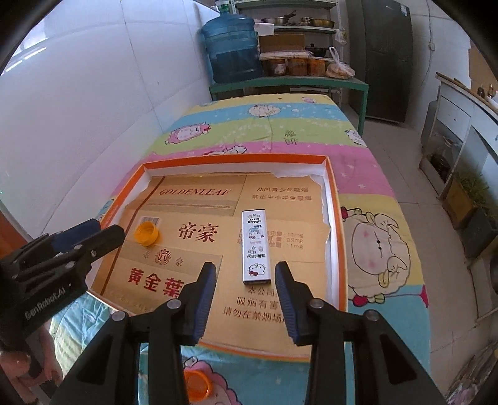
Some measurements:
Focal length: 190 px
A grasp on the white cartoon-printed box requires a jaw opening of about 1.0 inches.
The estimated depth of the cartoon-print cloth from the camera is 6.0 inches.
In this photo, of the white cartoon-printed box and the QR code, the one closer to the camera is the white cartoon-printed box.
